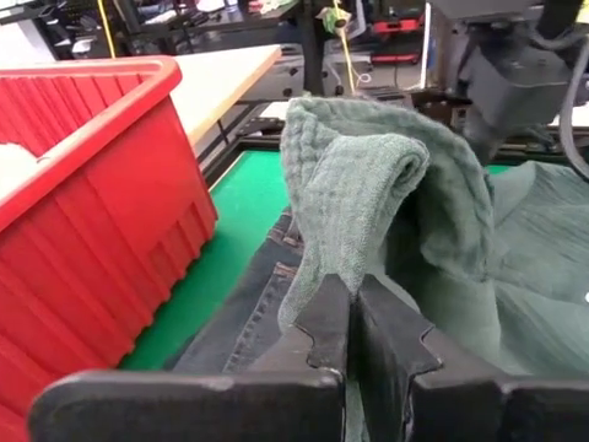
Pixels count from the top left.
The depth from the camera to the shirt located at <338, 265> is 4.2 inches.
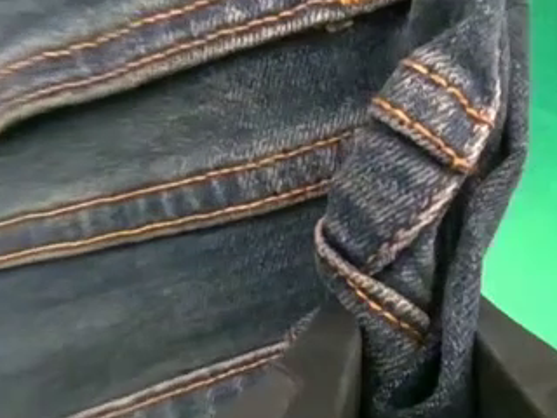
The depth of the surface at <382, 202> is 3.6 inches.
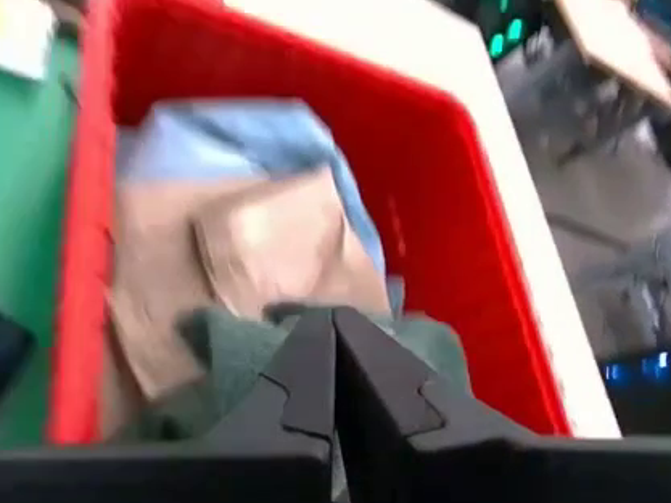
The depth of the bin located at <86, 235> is 11.8 inches.
